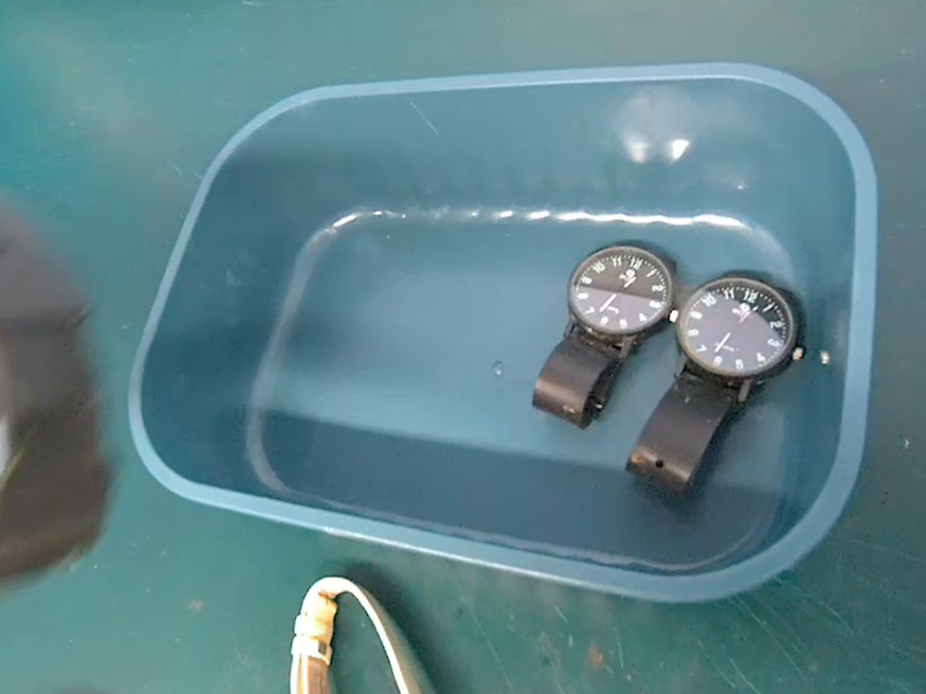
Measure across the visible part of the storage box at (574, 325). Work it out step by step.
True size ≈ 24.7 cm
Opposite edges: (155, 301), (872, 343)
Size in the image = √((872 − 155)² + (343 − 301)²) = 718 px
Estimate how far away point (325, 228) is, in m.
0.349
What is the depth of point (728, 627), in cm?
24.5
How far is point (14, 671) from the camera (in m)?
0.332
